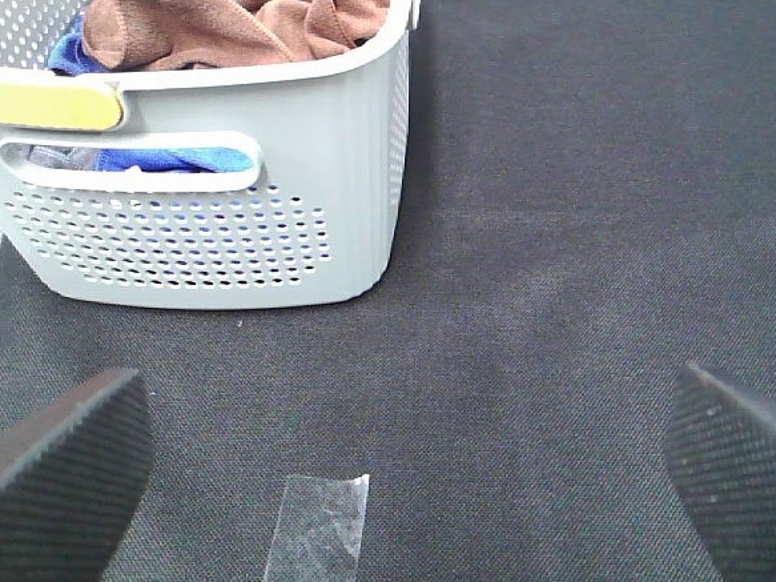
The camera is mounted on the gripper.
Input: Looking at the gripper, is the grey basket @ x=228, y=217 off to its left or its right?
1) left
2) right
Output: 1
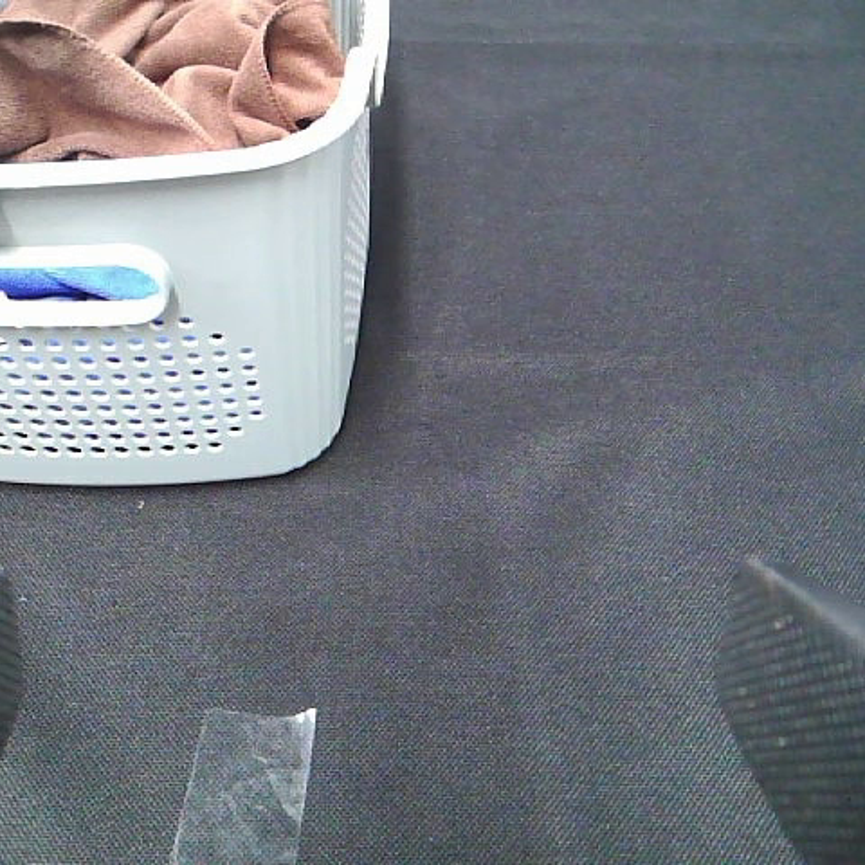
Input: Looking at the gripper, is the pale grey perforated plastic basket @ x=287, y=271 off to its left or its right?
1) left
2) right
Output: 1
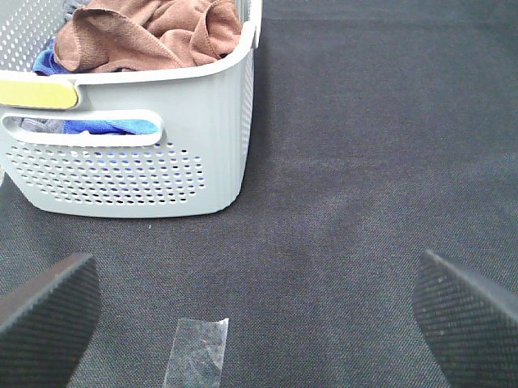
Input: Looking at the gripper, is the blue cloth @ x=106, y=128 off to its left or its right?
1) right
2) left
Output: 2
